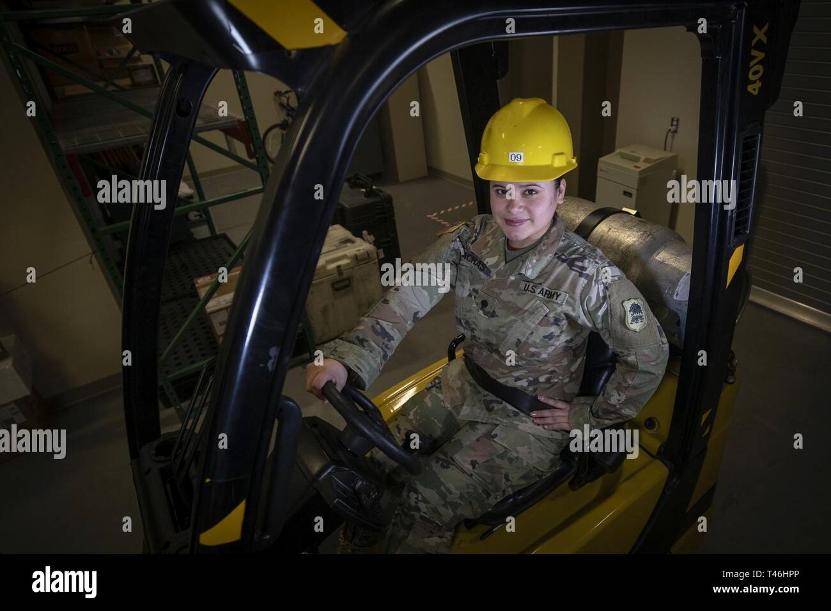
width check, the white printer vs 2 ft: is it wider
No.

What's farther from the viewpoint: the cardboard box at (218, 299) or the camouflage trousers?
The cardboard box.

Would the camouflage trousers make it through a 0.7 ft-wide passage?
No.

